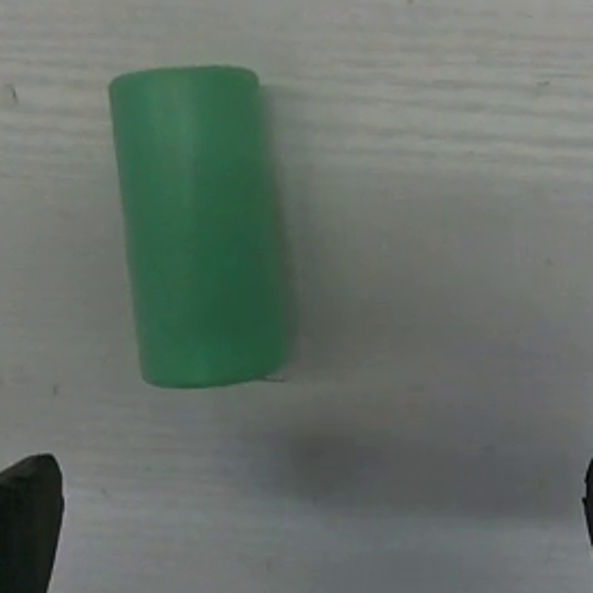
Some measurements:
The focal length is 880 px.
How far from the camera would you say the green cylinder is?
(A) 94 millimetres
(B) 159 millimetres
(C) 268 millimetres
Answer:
B
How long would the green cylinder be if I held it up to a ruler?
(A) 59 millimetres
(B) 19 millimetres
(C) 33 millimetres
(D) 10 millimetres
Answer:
A
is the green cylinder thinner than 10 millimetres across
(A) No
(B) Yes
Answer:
A
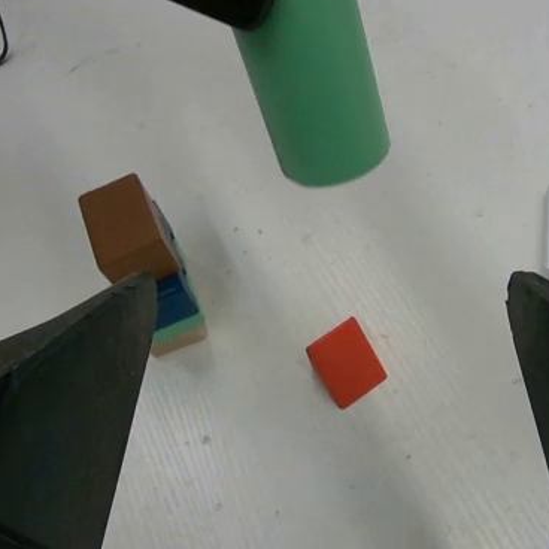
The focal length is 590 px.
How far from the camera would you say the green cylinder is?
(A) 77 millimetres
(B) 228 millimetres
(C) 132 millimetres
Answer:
C
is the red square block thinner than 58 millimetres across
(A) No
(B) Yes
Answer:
B
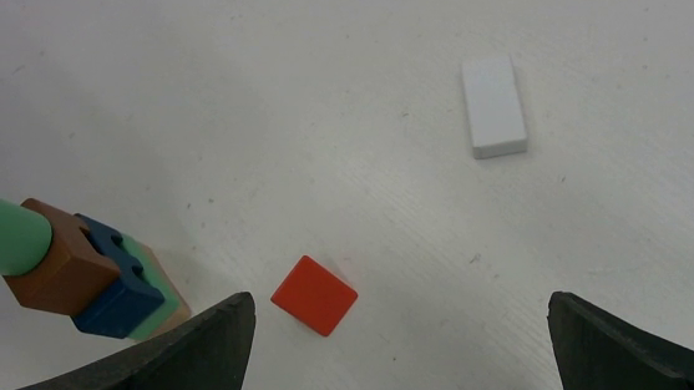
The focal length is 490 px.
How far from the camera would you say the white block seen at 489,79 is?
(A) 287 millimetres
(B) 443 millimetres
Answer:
A
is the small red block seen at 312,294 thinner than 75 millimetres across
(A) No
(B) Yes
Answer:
B
